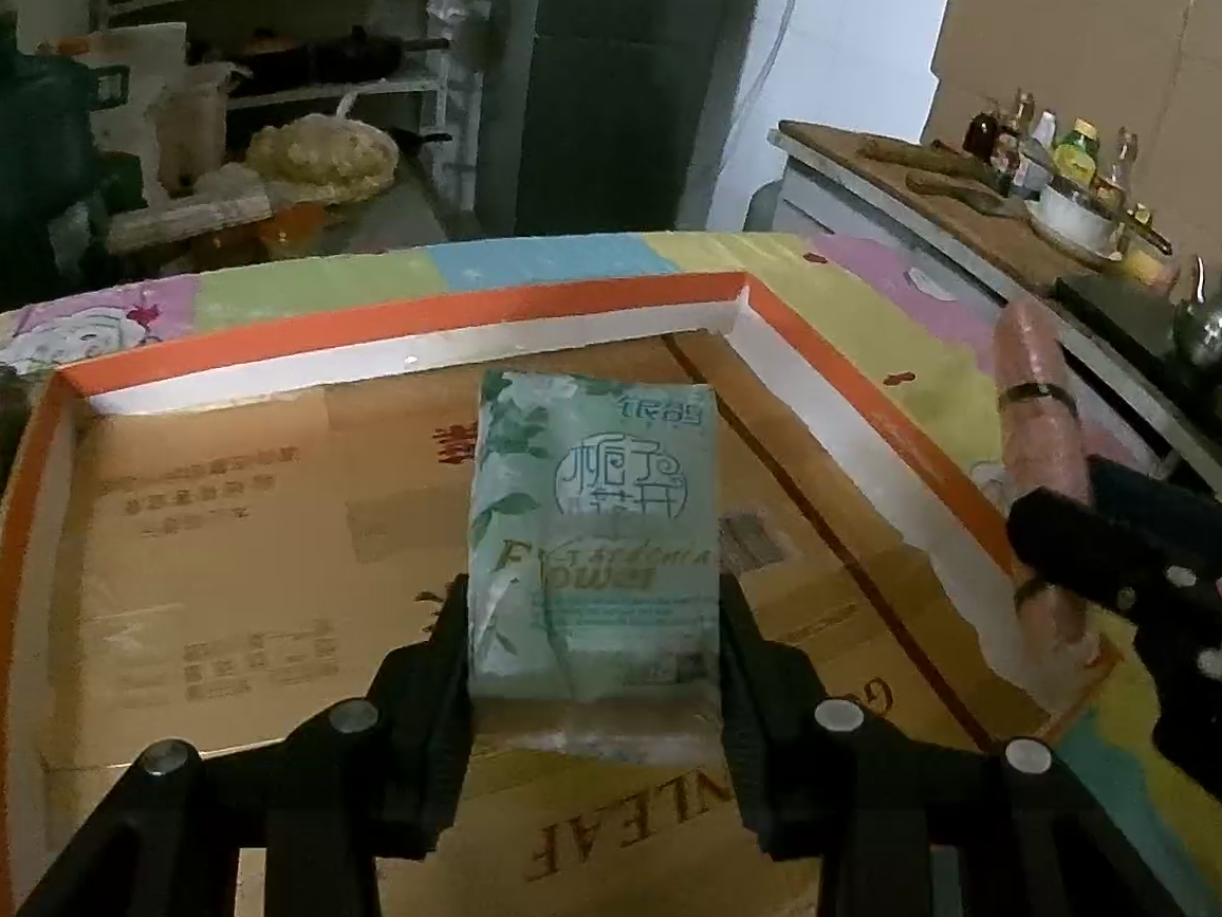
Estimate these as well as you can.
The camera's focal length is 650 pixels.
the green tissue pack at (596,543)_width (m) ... 0.040
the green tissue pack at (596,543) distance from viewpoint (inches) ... 4.1
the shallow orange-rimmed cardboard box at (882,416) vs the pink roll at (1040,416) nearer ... pink roll
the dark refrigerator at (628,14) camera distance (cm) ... 154.4
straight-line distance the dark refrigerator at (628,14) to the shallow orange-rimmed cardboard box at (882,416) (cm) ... 173.1
